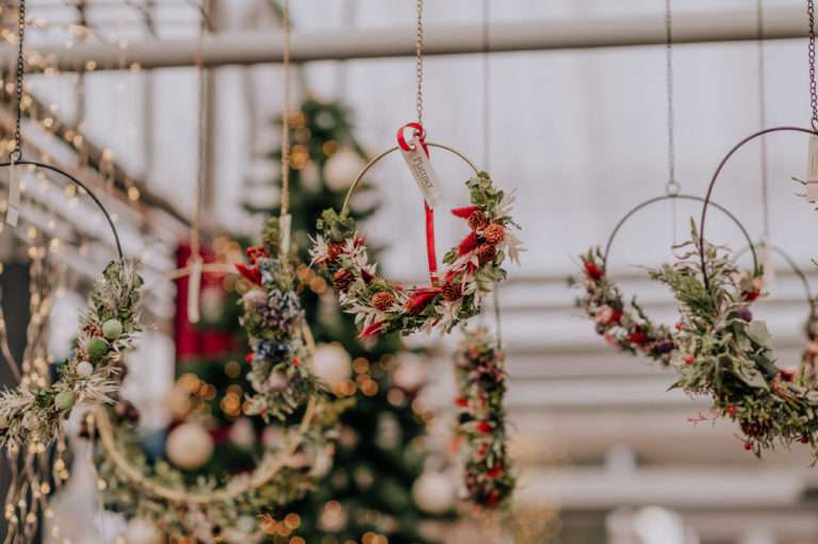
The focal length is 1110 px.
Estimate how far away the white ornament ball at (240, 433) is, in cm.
526.2
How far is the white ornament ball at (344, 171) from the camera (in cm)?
519.3
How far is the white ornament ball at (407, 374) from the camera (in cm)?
530.1
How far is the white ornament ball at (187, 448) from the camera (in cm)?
505.1
